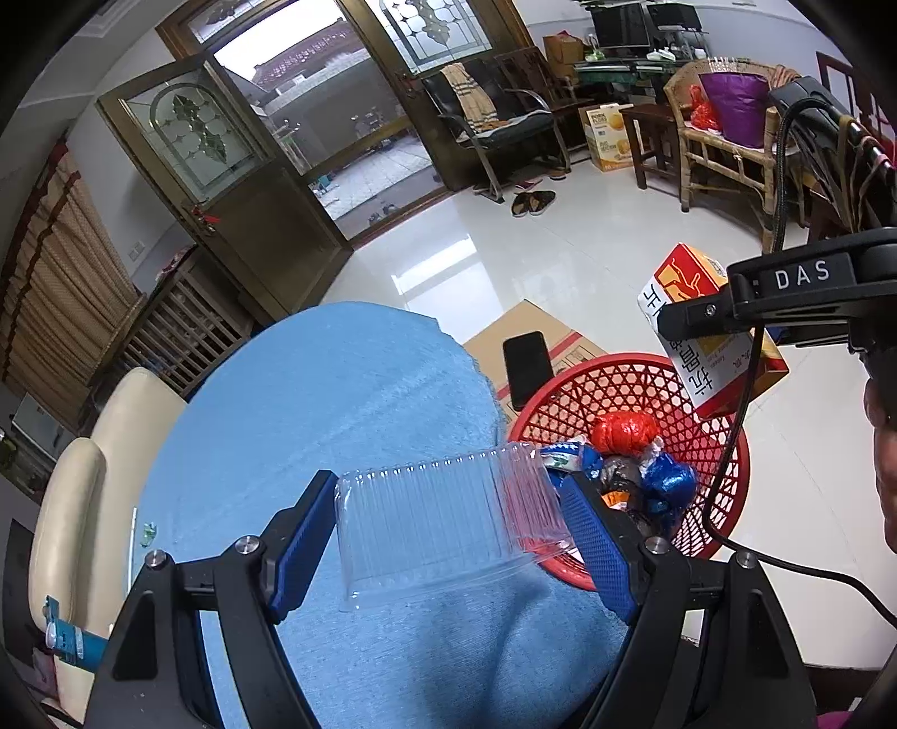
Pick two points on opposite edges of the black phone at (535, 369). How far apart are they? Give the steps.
Real span: about 7.2 cm
Edges: (507, 374), (551, 367)
Span in pixels = sqrt((551 - 507)^2 + (374 - 367)^2) = 45 px
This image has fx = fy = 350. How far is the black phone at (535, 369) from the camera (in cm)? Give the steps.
Distance from the camera = focal length * real span / span in pixels = 350 * 7.2 / 45 = 56.0 cm
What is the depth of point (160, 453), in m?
0.623
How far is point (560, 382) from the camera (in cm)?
35.4
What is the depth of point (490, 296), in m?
1.420
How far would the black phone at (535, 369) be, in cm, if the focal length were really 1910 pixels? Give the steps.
Distance from the camera = focal length * real span / span in pixels = 1910 * 7.2 / 45 = 305.6 cm
